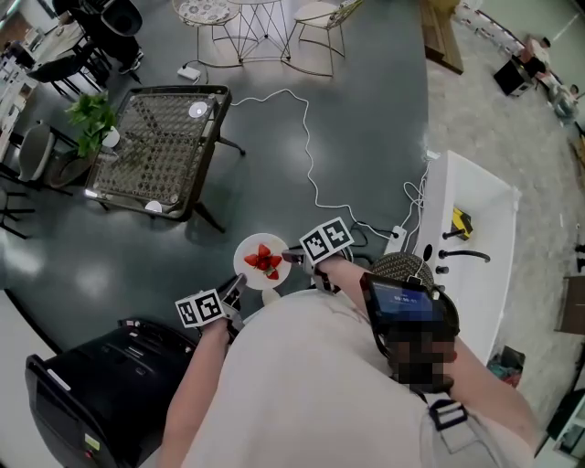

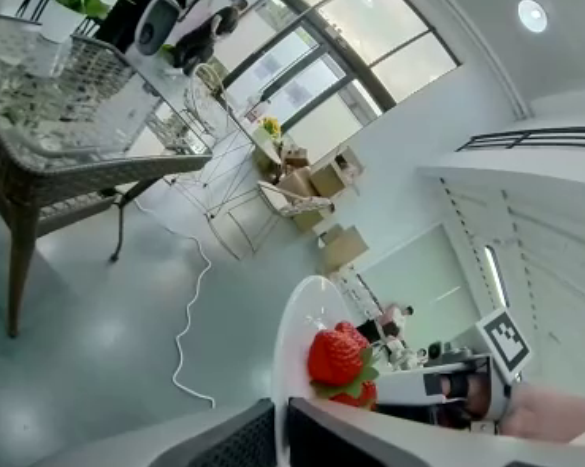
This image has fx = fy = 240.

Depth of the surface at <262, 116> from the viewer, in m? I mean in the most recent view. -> 1.60
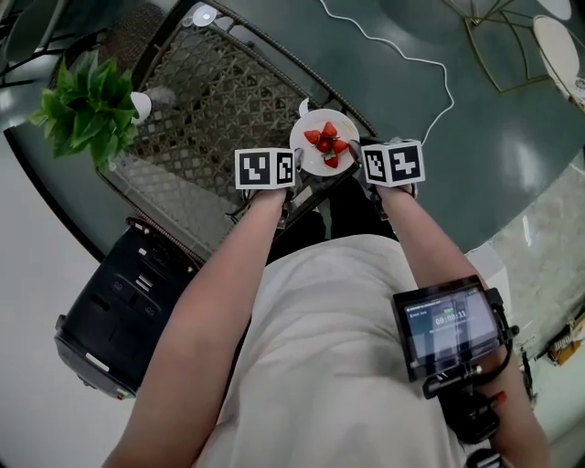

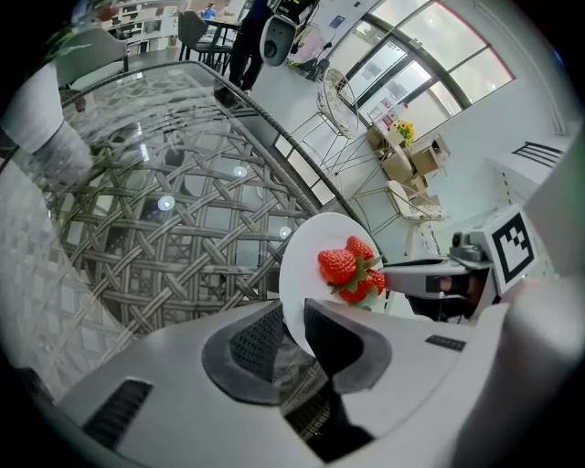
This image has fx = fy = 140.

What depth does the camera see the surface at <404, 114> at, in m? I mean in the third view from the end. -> 4.11
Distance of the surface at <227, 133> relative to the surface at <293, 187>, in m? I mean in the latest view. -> 0.11
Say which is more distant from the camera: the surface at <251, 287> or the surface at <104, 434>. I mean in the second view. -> surface at <251, 287>
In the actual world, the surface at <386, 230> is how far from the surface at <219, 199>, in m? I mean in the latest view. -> 2.01
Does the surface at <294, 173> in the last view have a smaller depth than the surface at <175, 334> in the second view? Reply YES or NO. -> YES
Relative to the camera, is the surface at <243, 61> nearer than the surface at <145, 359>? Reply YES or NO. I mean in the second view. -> NO
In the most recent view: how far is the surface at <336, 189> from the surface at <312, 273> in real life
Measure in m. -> 0.13
